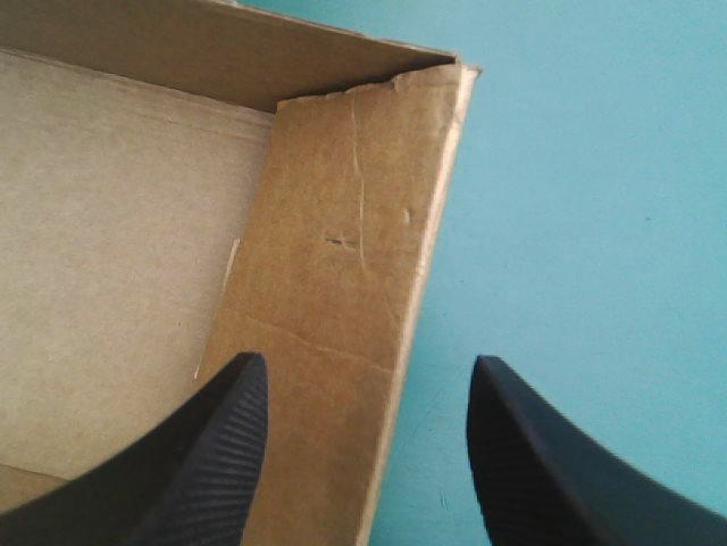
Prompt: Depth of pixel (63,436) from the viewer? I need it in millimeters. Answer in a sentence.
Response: The z-distance from the camera to pixel (63,436) is 244 mm.

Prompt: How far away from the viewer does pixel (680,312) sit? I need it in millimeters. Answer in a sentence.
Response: The depth of pixel (680,312) is 259 mm.

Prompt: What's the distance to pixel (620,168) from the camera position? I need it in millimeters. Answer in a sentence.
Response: The depth of pixel (620,168) is 268 mm.

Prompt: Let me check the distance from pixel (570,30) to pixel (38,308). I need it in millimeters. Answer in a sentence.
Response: The estimated distance from pixel (38,308) to pixel (570,30) is 281 mm.

